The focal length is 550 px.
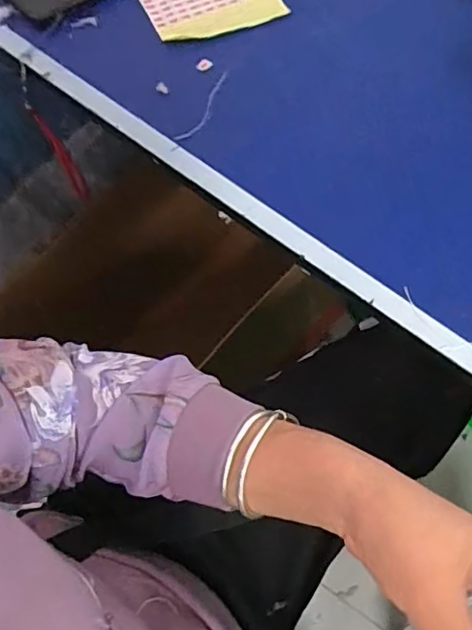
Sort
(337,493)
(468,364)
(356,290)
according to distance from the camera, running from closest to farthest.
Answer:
(337,493), (468,364), (356,290)

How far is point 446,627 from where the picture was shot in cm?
21.4

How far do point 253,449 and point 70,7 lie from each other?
0.463m

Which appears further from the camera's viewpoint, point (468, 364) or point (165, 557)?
point (165, 557)

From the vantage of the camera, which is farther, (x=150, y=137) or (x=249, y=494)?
(x=150, y=137)

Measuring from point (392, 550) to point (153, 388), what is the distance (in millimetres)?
181

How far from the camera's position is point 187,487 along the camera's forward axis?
0.354m

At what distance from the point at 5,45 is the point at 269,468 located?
472 mm

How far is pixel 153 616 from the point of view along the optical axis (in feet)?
1.211

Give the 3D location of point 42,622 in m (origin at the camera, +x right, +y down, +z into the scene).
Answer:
(-0.084, 0.139, 0.249)

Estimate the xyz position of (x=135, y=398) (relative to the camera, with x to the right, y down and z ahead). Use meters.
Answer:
(-0.059, 0.055, 0.356)

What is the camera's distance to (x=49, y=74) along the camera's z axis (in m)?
0.543

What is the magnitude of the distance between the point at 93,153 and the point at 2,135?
111 millimetres

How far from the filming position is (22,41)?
0.569 m

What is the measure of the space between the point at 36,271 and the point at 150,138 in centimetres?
59.4

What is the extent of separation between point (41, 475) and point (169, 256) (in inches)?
28.46

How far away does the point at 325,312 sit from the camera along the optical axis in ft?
2.224

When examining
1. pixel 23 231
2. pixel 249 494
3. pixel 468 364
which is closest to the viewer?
pixel 249 494

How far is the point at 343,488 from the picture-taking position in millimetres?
272

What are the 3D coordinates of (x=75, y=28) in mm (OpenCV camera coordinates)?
(-135, -253, 569)

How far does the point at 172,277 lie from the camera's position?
1.084m

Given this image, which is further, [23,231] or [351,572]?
[351,572]

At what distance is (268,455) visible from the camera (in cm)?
30.8
